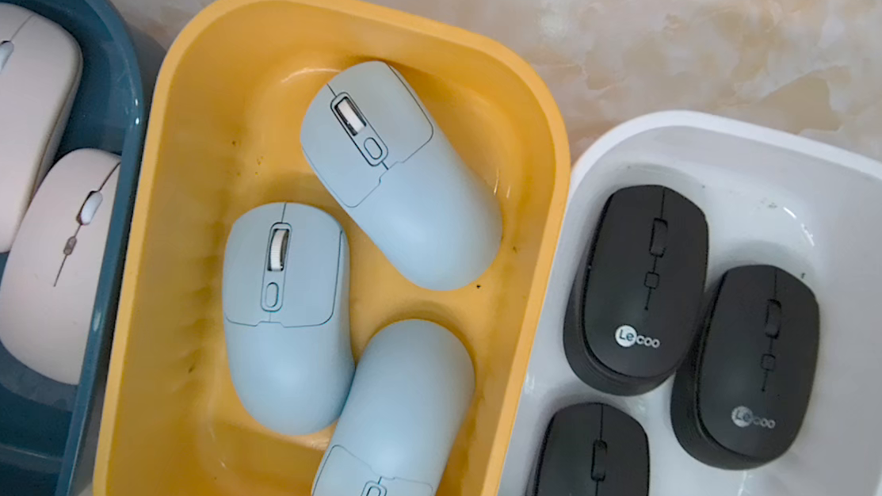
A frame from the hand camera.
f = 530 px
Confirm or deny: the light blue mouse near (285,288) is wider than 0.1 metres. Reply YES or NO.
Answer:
NO.
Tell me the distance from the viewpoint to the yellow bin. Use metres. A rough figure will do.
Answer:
~0.27 metres.
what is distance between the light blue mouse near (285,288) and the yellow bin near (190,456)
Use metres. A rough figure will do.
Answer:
~0.11 metres.
